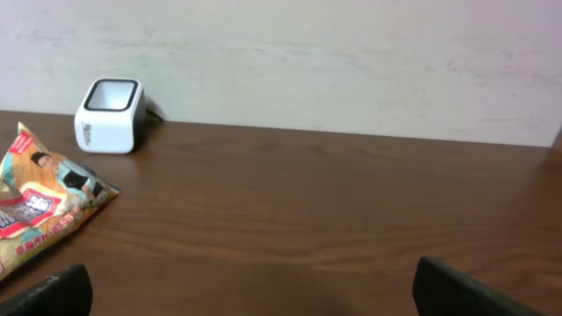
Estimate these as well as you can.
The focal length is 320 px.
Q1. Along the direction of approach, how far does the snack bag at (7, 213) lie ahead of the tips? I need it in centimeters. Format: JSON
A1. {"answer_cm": 18.2}

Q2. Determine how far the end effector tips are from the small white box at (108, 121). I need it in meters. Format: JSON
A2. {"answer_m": 0.433}

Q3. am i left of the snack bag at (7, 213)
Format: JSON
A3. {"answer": false}

